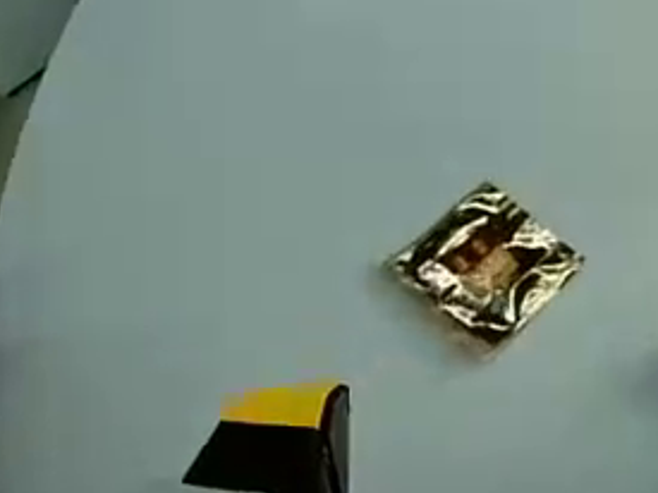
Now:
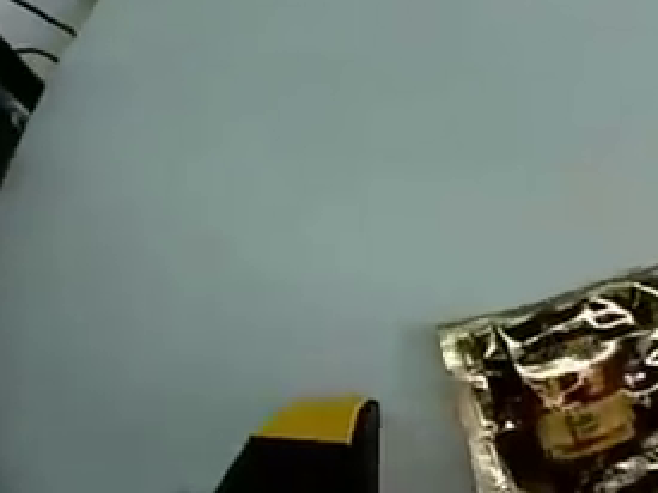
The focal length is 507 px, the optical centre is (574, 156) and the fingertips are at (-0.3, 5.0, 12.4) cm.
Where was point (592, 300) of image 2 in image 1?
[462, 209]
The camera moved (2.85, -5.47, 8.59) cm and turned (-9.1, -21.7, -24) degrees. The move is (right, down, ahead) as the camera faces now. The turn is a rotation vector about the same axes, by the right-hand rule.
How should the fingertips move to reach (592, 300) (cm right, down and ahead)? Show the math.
Match in image 1: (462, 209)
Lens distortion: small
Corrected for the turn = (462, 209) rotated by (9.1, 21.7, 24) degrees = (656, 120)
Shift in y = 120 - 300 = -180 px
Pixels from centre = 120 - 156 = -36 px
Depth = (focal length · move down - pixels from centre · move ahead) / shift = (507 · (-5.47) - (-36) · 8.59) / (-180) = (-2773.29 - (-309.24)) / (-180) = -2464.05 / (-180) = 13.7 cm
Right of the camera = (x - centre x) · depth / focal length = (592 - 574) · 13.7 / 507 = 0.5 cm
Down from the camera = (y - centre y) · depth / focal length = (300 - 156) · 13.7 / 507 = 3.9 cm
Offset = (right, down, depth) - fingertips = (0.5, 3.9, 13.7) - (-0.3, 5.0, 12.4) = (0.8, -1.1, 1.3) cm
Between the fingers? maybe
